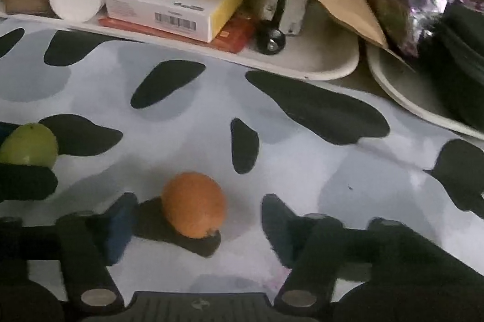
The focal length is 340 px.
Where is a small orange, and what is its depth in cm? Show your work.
Location: (193, 200)
Opposite edges: (176, 175), (211, 234)
Size in pixels = sqrt((211 - 176)**2 + (234 - 175)**2) = 69 px
Actual size ~ 3.3 cm
Depth = focal length * actual size / size in pixels = 340 * 3.3 / 69 = 16.3 cm
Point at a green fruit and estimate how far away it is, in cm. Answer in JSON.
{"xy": [33, 143], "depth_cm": 15.9}
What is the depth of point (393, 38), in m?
0.252
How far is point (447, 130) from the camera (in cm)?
21.4
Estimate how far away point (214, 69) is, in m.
0.234
